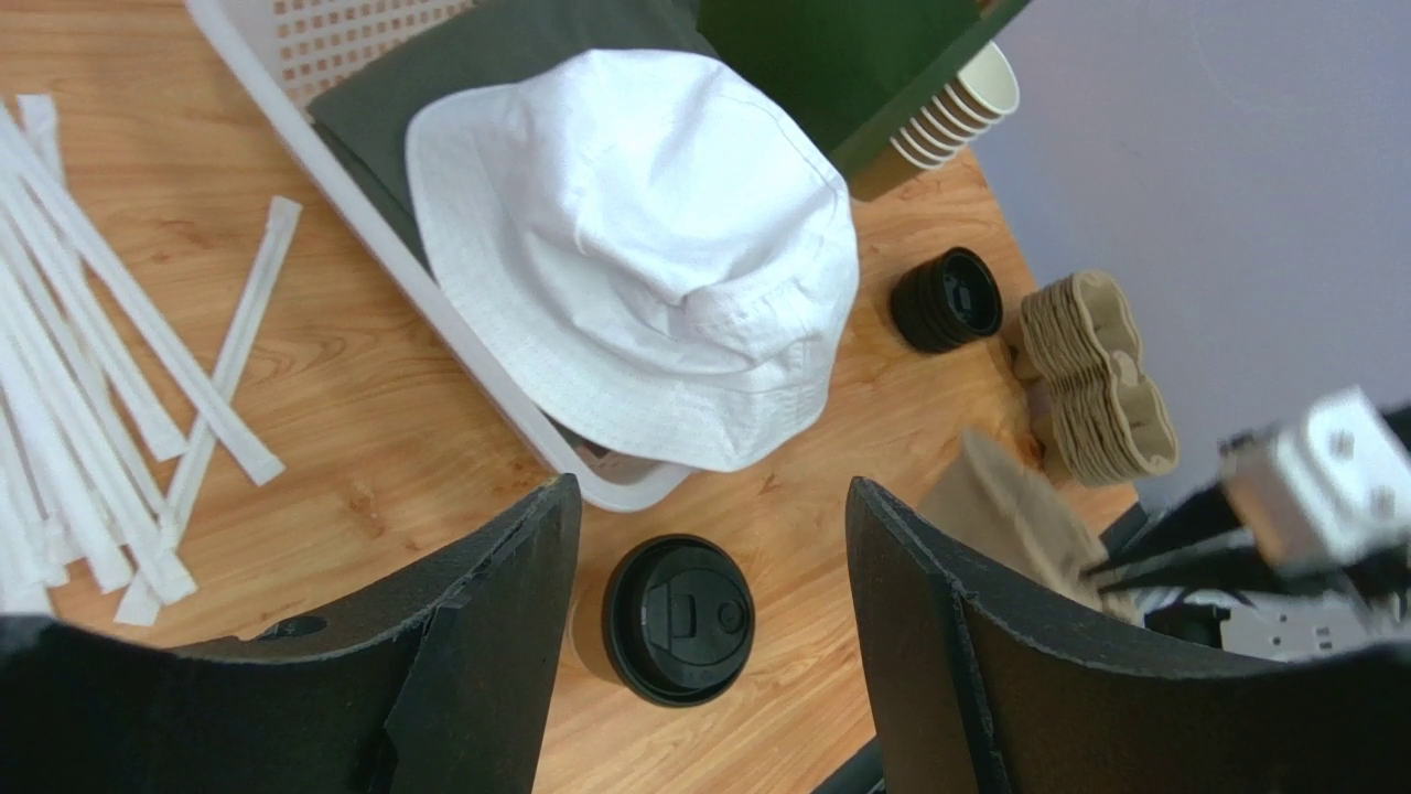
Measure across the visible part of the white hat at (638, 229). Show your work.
True span ≈ 21.8 cm
Edges: (583, 54), (715, 469)
Apparent span = sqrt((715 - 583)^2 + (469 - 54)^2) = 435 px
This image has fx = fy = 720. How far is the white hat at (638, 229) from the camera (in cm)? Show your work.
Depth = focal length * true span / apparent span = 720 * 21.8 / 435 = 36.1 cm
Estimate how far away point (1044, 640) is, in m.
0.068
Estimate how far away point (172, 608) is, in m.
0.338
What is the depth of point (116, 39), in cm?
40.3
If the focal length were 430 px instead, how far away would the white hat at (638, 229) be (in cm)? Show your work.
Depth = focal length * true span / apparent span = 430 * 21.8 / 435 = 21.5 cm
